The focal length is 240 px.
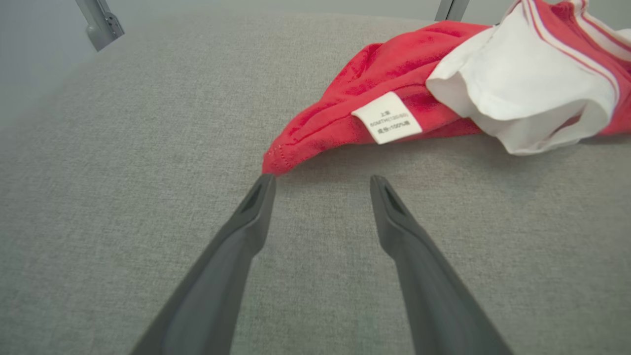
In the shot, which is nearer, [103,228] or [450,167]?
[103,228]

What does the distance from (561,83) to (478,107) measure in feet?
0.180

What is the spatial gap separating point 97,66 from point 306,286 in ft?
1.014

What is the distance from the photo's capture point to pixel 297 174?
159 mm

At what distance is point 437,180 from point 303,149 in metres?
0.092

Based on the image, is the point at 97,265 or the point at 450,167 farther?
the point at 450,167

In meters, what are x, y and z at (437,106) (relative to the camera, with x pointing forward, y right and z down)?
(0.156, 0.080, -0.041)

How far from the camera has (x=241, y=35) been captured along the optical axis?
28.3 cm

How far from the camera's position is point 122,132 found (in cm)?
17.9

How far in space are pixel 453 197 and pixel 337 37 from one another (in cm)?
22.4

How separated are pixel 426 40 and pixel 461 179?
12.5 cm

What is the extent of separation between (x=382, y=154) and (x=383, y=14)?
663 millimetres

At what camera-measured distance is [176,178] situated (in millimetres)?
156

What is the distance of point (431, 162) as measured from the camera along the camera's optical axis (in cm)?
16.6

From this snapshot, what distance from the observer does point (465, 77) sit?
0.144m

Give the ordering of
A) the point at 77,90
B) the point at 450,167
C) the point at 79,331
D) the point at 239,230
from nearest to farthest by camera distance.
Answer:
the point at 239,230 → the point at 79,331 → the point at 450,167 → the point at 77,90

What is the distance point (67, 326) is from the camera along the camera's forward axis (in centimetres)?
11.1

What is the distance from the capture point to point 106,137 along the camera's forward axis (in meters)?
0.177

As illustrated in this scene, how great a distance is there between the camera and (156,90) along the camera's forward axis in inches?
8.33

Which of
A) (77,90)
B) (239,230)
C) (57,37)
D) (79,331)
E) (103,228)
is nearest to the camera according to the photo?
(239,230)

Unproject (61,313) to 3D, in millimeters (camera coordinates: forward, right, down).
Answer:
(114, -130, 74)

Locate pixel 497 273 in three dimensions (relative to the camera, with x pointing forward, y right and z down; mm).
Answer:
(128, 101, 58)
